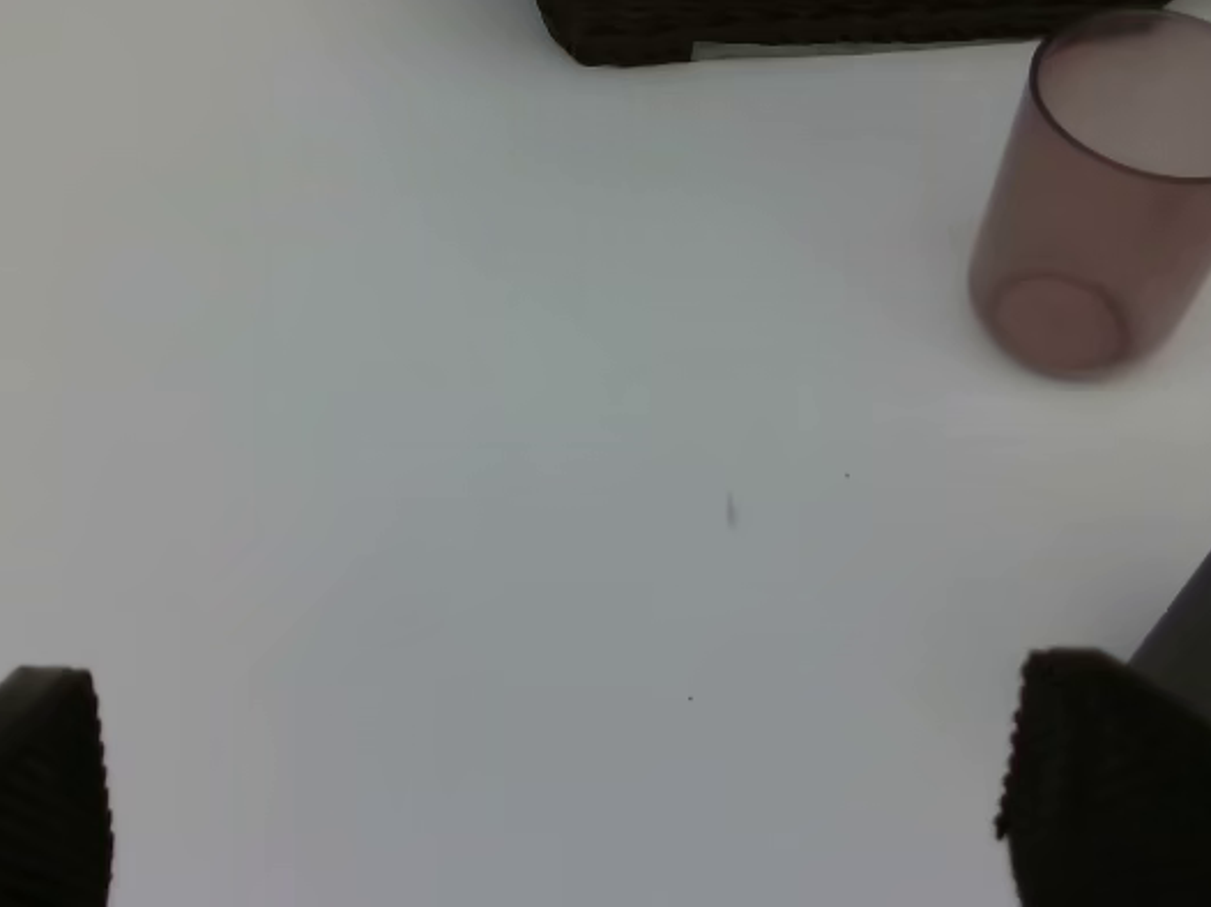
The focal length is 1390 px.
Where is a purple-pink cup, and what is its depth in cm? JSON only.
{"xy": [1106, 196], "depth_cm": 39.3}
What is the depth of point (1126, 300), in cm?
42.2
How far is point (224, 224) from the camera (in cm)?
51.8
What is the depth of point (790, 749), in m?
0.385
